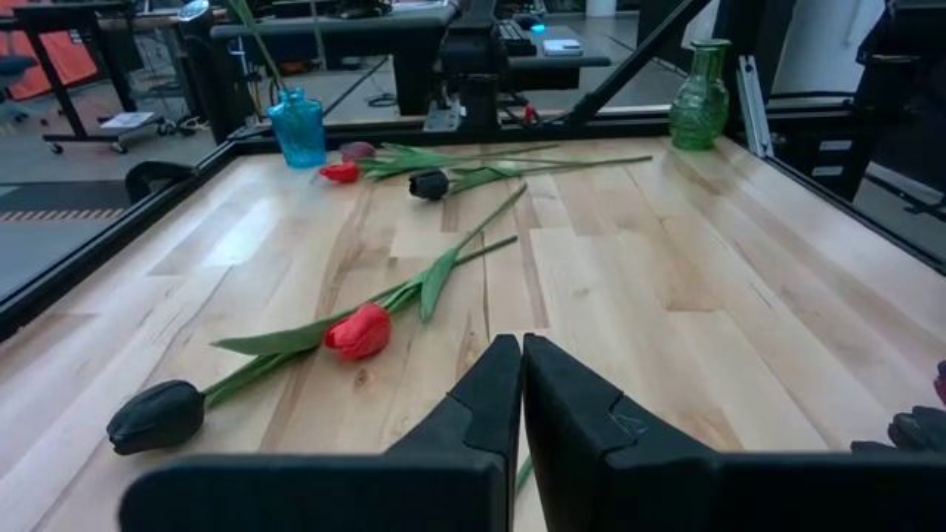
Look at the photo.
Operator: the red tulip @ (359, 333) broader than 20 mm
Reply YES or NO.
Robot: YES.
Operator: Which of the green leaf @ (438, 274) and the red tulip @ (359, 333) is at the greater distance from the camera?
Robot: The green leaf.
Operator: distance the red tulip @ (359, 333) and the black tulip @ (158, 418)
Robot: 118 mm.
